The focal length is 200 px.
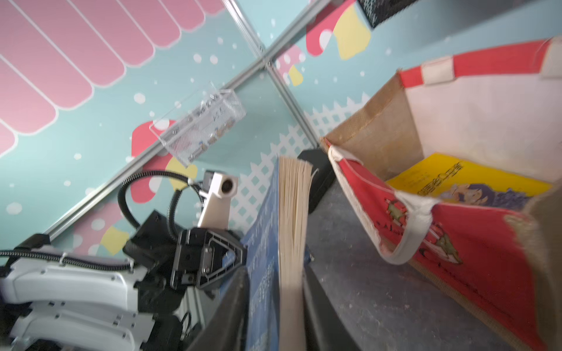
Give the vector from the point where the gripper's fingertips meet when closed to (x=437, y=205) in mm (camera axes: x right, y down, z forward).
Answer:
(121, -26, 53)

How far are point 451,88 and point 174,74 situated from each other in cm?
73.1

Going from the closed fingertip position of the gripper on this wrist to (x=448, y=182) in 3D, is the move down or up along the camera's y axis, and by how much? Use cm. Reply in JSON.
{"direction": "up", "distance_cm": 3.2}

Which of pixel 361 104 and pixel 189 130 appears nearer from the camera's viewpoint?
pixel 189 130

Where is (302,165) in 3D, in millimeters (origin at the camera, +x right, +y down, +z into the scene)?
(12, -2, 91)

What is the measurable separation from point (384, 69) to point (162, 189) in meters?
0.754

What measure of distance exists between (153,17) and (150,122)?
0.306m

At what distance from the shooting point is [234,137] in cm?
77.2

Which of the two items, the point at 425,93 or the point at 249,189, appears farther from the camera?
the point at 249,189

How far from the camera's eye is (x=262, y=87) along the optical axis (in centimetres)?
81.1

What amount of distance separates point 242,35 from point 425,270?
0.859 m

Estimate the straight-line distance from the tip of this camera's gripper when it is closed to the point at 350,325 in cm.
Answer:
33.1

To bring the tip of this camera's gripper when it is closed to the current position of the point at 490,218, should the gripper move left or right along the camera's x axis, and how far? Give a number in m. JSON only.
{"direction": "right", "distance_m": 0.136}

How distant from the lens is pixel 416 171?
0.366 meters

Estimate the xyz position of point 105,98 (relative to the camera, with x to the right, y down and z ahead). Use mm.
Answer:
(-507, -198, 582)

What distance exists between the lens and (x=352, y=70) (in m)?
0.589

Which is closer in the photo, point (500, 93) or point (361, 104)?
point (500, 93)

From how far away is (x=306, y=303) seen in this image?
0.075 m

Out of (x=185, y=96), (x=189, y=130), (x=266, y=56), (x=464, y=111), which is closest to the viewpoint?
(x=464, y=111)

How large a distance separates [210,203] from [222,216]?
0.027 meters

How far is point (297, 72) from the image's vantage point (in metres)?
0.747

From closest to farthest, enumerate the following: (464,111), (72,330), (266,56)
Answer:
1. (464,111)
2. (72,330)
3. (266,56)

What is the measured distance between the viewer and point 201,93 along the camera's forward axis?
26.27 inches

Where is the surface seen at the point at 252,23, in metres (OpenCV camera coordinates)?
(-0.091, -0.512, 0.736)

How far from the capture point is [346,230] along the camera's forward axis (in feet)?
1.562

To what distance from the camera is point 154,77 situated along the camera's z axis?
2.081ft

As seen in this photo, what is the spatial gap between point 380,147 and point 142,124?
0.681m
